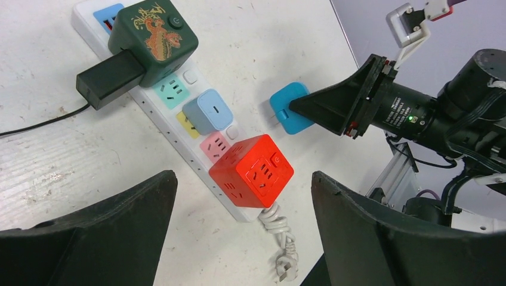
is the plug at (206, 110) on the right or left of the robot hand in this shot?
Answer: left
Would the gripper's fingertips need to travel 0.05 m or less in a straight line to reach the red adapter?
Answer: no
Tell me whether the red adapter needs to go down or up in the image to reach the plug.
Answer: up
